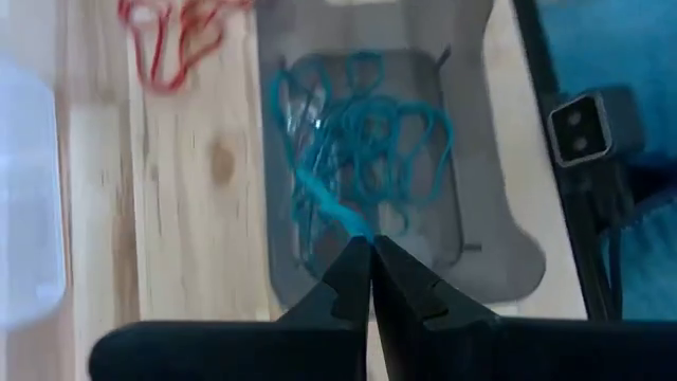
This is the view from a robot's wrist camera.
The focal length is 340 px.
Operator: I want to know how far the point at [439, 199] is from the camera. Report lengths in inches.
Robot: Estimated at 10 in.
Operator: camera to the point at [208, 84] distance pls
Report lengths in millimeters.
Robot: It's roughly 261 mm from the lens.
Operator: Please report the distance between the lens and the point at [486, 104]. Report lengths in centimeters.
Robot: Roughly 27 cm.
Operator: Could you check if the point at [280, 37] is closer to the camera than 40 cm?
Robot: yes
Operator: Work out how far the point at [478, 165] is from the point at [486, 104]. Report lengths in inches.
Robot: Estimated: 2 in.
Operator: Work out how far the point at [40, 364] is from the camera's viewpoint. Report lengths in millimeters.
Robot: I'd estimate 225 mm.
